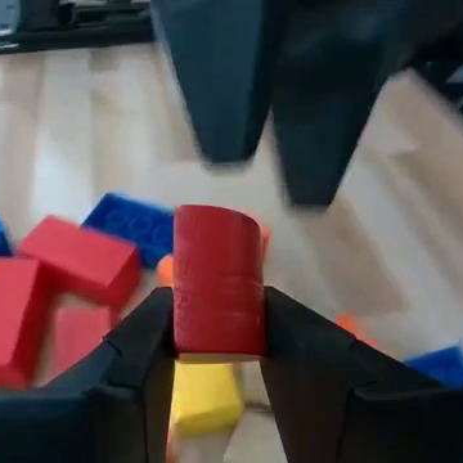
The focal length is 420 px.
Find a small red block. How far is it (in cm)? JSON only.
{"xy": [91, 261], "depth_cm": 22.2}
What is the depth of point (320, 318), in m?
0.085
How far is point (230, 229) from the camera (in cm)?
8.8
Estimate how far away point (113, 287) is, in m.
0.218
